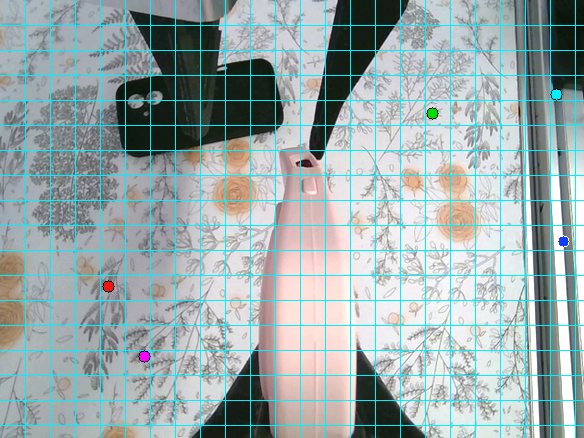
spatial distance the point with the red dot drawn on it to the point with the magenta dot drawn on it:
67 mm.
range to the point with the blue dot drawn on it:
349 mm.
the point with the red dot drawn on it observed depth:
336 mm.
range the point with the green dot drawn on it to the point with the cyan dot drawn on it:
131 mm.
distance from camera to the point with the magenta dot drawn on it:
321 mm.
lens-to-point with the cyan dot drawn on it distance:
389 mm.
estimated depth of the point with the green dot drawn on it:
383 mm.
